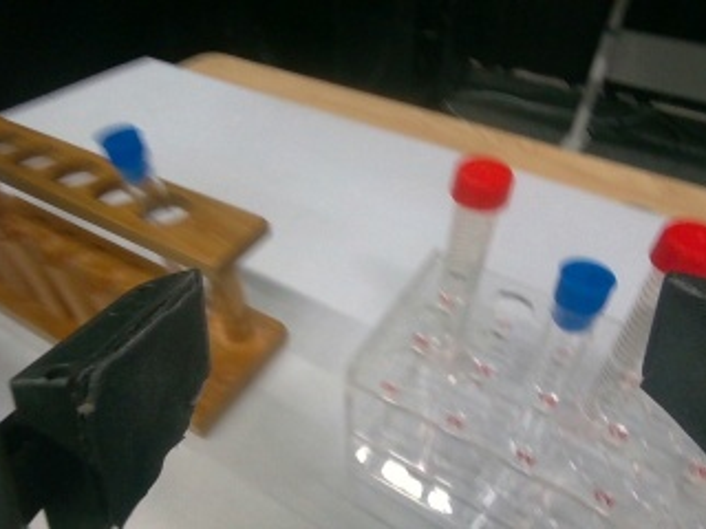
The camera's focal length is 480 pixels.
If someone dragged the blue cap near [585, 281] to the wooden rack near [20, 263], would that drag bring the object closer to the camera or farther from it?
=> farther
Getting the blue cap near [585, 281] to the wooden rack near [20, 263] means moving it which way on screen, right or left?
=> left
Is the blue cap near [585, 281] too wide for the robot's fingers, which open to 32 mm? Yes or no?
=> no
